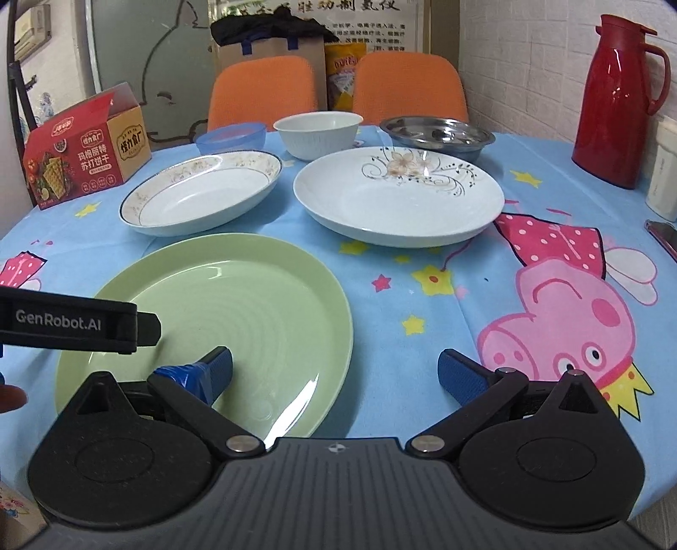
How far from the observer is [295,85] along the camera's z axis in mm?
787

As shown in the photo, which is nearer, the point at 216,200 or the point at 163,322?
the point at 163,322

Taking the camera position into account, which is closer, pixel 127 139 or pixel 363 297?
pixel 363 297

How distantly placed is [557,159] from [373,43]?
105.5 cm

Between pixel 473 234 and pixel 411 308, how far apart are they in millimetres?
67

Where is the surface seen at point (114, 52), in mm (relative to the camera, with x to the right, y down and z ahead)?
(-1139, -1130, 991)

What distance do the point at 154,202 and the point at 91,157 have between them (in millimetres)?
212

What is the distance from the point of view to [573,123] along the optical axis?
51.1 cm

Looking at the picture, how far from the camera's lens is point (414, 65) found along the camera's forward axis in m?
0.796

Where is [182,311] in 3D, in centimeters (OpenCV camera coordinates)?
(-9.9, 2.3, 18.2)

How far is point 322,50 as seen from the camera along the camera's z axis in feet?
3.142

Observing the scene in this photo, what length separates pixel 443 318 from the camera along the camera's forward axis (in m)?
0.172

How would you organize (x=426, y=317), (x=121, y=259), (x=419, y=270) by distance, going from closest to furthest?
(x=426, y=317)
(x=419, y=270)
(x=121, y=259)

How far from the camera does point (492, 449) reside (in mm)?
50

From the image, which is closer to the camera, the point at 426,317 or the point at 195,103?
the point at 426,317

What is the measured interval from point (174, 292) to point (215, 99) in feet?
2.856

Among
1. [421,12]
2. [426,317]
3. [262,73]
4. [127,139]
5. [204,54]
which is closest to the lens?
[426,317]

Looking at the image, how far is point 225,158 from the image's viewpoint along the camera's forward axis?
13.46 inches

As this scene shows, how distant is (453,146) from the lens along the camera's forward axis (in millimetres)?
296

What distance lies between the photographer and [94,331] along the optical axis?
0.083 m

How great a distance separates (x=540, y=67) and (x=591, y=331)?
2.635ft

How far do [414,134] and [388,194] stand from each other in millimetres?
147

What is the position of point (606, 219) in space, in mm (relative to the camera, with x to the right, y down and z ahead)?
(300, -62, 256)
